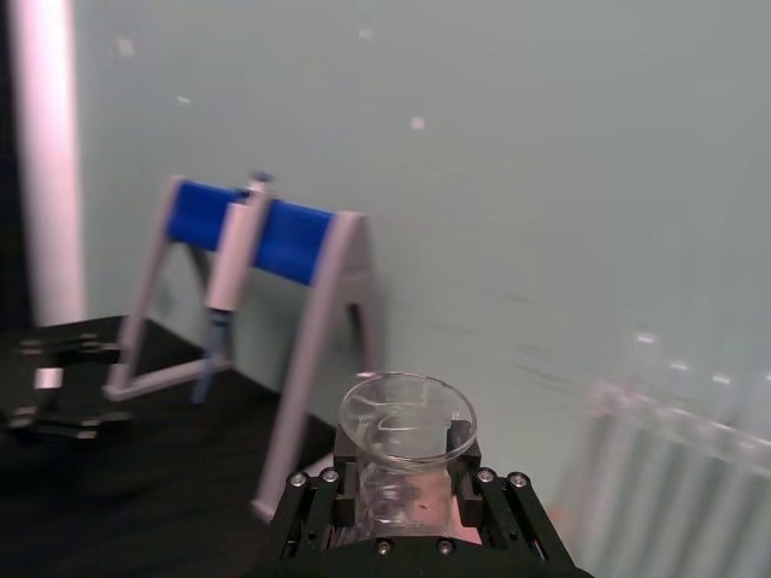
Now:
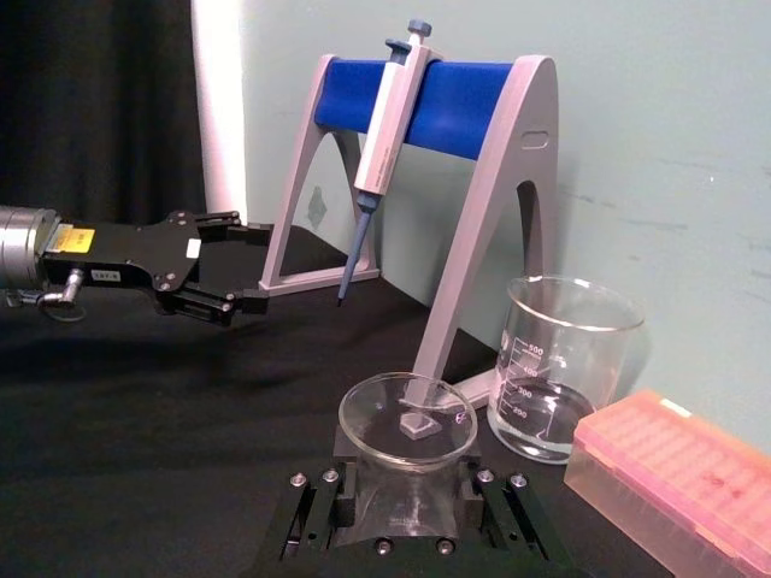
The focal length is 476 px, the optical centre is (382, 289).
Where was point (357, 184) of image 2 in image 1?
[210, 302]
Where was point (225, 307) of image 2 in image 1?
[87, 435]
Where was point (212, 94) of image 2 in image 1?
[39, 180]
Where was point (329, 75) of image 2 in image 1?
[180, 195]
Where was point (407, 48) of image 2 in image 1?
[252, 193]
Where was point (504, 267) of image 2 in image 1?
[343, 359]
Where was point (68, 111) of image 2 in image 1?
out of view
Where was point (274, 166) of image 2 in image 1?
[113, 255]
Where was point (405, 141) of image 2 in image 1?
[253, 265]
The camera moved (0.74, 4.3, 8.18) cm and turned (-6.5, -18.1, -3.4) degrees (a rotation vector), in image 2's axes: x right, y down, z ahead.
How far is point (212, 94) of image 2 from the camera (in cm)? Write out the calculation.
In image 1: (39, 180)
Lens distortion: small
With the camera's turn undone = (39, 180) rotated by (6.5, 18.1, 3.4) degrees = (231, 128)
Parallax in y = 128 - 94 = 34 px
Pixels from centre = 128 - 289 = -161 px
Depth = (focal length * move down - pixels from centre * move ahead) / parallax = (476 * 4.3 - (-161) * 8.18) / 34 = (2046.8 - (-1316.98)) / 34 = 3363.78 / 34 = 98.9 cm
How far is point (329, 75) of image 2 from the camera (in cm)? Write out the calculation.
In image 1: (180, 195)
Lens distortion: small
With the camera's turn undone = (180, 195) rotated by (6.5, 18.1, 3.4) degrees = (345, 139)
Parallax in y = 139 - 75 = 64 px
Pixels from centre = 139 - 289 = -150 px
Depth = (focal length * move down - pixels from centre * move ahead) / parallax = (476 * 4.3 - (-150) * 8.18) / 64 = (2046.8 - (-1227)) / 64 = 3273.8 / 64 = 51.2 cm
